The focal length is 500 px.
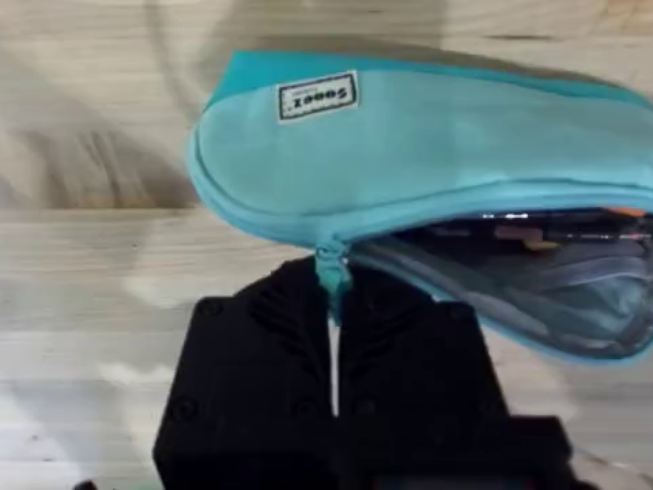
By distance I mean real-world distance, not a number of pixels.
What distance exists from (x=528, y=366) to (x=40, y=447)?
0.377 metres

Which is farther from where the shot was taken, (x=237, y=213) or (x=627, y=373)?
(x=627, y=373)

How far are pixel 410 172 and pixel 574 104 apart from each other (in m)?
0.085

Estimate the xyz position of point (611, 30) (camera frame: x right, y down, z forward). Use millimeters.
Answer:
(133, -100, 229)

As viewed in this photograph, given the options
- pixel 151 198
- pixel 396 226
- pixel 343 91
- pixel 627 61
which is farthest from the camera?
pixel 151 198

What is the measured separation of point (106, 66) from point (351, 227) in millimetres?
153

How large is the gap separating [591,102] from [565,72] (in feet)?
0.104

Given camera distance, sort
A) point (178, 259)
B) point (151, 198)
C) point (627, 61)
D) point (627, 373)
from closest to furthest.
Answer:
point (627, 61), point (151, 198), point (178, 259), point (627, 373)

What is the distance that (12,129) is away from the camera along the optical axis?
0.863 feet

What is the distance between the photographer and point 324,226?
0.191 m

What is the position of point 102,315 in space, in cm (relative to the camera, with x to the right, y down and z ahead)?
(-14.6, 4.6, 32.7)

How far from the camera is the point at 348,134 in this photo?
0.668 feet

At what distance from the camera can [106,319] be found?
0.328 m

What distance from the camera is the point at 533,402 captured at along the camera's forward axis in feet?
1.182

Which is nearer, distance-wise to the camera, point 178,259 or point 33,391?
point 178,259

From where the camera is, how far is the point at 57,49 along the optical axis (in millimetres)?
241

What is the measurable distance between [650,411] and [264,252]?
30.7 centimetres

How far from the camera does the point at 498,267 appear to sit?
0.240 m

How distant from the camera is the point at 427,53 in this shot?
0.777 feet

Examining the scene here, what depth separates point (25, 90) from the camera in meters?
0.252

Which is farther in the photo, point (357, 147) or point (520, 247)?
point (520, 247)

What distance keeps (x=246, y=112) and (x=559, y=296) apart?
0.167m

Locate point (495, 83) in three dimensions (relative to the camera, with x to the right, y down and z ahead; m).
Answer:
(0.074, -0.071, 0.216)
